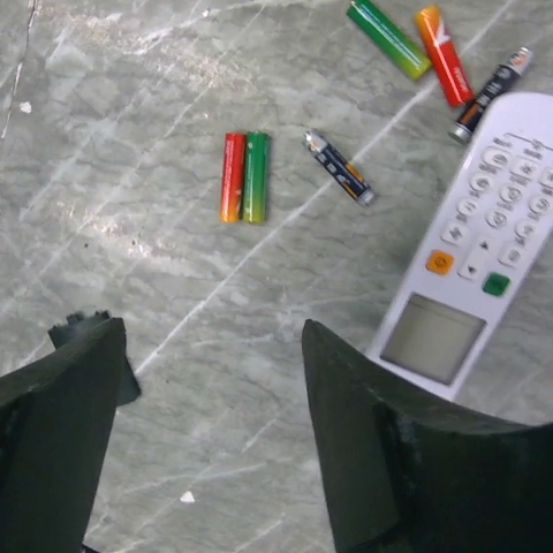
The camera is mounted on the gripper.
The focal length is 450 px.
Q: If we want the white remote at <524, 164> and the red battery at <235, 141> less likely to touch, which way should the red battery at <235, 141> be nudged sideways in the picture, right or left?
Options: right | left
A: left
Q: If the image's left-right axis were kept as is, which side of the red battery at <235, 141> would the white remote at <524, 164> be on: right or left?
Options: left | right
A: right
